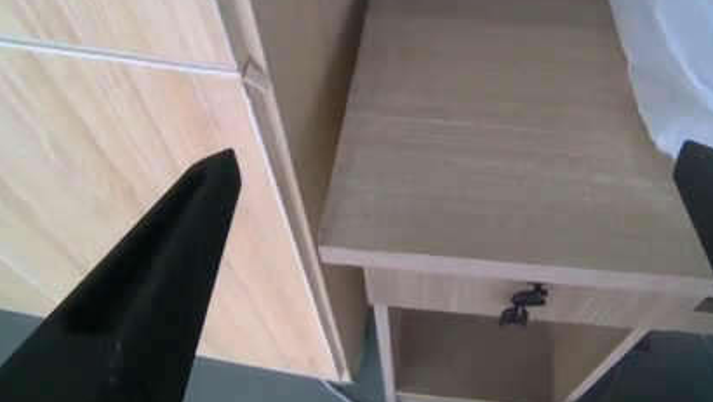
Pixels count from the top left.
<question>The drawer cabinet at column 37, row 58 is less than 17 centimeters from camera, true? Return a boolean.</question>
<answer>False</answer>
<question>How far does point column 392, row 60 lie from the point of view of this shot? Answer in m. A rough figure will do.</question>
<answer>~0.53 meters</answer>
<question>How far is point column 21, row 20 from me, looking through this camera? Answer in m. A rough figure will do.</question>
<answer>~0.38 meters</answer>
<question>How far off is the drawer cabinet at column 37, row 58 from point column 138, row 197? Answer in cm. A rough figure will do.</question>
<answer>~17 centimeters</answer>
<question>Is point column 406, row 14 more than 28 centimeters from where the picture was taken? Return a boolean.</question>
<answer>True</answer>
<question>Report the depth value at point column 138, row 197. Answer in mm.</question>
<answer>~553 millimeters</answer>
